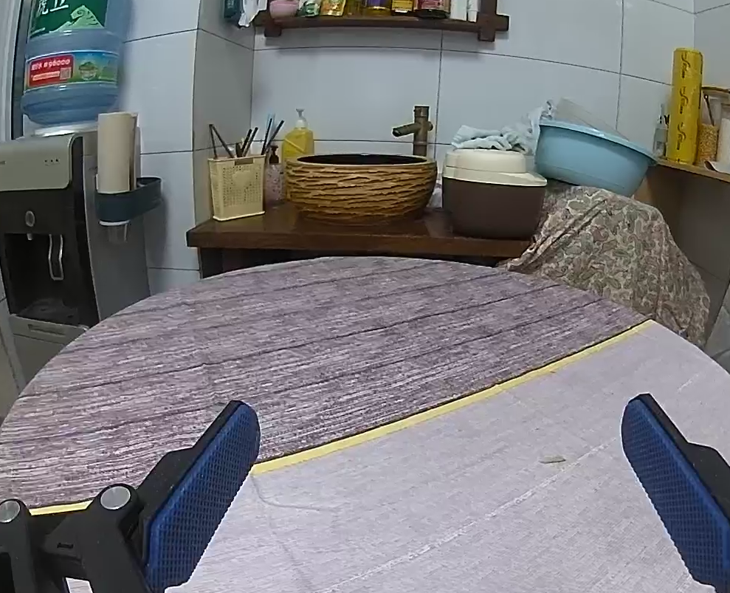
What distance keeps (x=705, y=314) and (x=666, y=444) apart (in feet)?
3.945

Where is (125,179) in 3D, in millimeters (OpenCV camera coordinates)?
(-510, -231, 834)

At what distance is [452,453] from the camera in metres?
0.335

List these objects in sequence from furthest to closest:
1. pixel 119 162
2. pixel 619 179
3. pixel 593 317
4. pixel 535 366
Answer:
pixel 619 179 > pixel 119 162 > pixel 593 317 > pixel 535 366

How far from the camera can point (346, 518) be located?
0.904 feet

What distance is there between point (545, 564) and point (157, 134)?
1.124m

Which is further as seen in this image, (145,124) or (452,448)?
(145,124)

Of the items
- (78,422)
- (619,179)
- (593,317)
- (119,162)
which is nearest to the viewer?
(78,422)

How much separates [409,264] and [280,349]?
336mm

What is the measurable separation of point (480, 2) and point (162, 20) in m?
0.896

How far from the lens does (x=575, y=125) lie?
92.3 centimetres

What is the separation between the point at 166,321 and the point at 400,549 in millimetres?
411

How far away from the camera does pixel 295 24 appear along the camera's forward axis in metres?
1.154

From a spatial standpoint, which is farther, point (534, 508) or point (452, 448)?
point (452, 448)

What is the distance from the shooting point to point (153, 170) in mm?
1018

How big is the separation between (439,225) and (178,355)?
72.9 centimetres

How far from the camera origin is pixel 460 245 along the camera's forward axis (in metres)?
0.946

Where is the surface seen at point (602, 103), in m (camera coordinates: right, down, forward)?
(0.736, -0.614, 1.205)

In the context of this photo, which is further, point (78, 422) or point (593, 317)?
point (593, 317)

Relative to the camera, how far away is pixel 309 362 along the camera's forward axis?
46.3 centimetres

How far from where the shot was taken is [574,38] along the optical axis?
1.138 m

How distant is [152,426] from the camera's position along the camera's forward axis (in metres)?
0.352

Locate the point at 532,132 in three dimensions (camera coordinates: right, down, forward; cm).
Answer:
(40.0, -40.1, 100.5)
